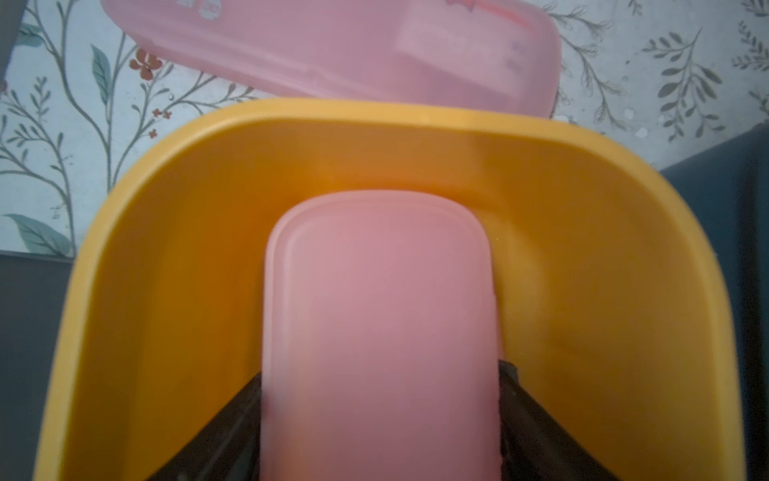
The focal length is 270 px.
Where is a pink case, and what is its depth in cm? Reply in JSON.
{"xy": [474, 54], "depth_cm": 13.2}
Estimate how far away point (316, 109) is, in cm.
7.1
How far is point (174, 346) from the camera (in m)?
0.09
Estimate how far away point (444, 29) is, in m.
0.13
